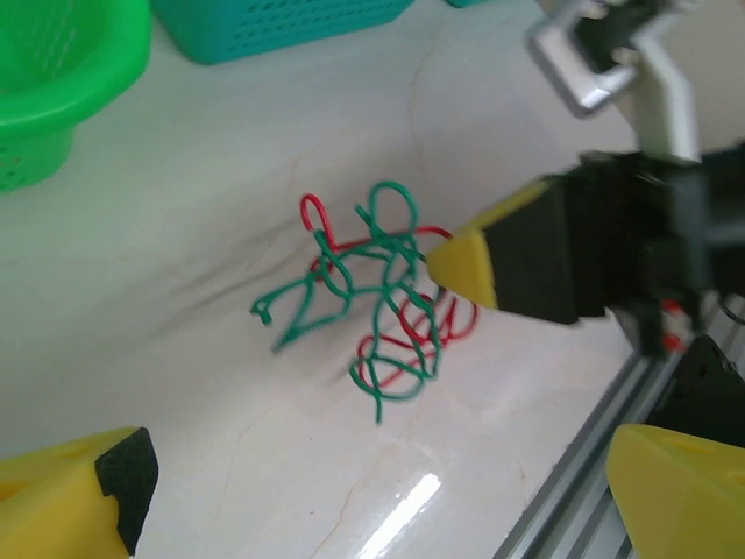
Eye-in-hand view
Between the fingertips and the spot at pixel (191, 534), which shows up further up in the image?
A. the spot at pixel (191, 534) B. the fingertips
B
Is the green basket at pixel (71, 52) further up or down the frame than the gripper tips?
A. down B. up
B
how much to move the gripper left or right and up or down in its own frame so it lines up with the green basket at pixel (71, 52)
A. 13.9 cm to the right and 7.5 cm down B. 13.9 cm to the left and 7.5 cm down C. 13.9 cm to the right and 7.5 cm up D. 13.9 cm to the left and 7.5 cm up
D
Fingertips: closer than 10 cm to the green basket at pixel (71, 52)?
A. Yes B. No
B
